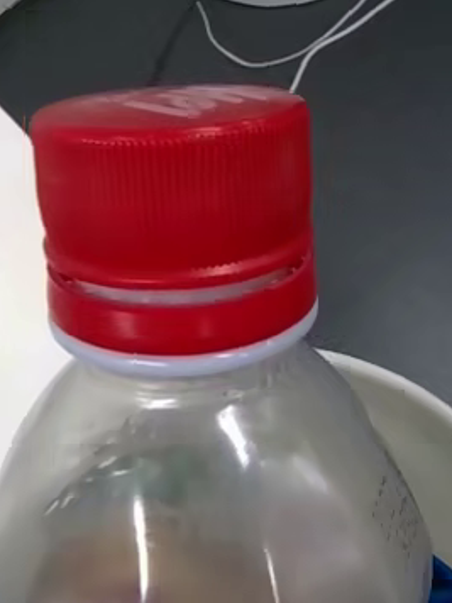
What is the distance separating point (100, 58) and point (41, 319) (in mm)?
1260

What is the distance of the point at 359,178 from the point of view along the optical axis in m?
1.378

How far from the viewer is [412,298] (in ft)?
4.107

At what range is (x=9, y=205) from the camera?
585 mm

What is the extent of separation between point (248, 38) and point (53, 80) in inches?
18.76

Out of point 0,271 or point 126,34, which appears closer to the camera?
point 0,271

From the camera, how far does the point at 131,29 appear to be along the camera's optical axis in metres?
1.656

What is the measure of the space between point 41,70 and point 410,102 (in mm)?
879

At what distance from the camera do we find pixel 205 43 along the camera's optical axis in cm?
160.0

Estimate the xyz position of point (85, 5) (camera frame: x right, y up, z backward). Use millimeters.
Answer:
(-357, 748, -1715)

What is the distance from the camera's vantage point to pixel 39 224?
1.880ft

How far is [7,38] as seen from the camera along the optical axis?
1.709m

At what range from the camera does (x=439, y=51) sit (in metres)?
1.478

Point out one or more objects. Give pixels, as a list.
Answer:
- plastic bottle (198, 541)

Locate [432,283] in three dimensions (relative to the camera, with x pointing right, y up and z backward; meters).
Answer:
(0.385, 0.032, -1.258)

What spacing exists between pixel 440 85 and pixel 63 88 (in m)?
0.862
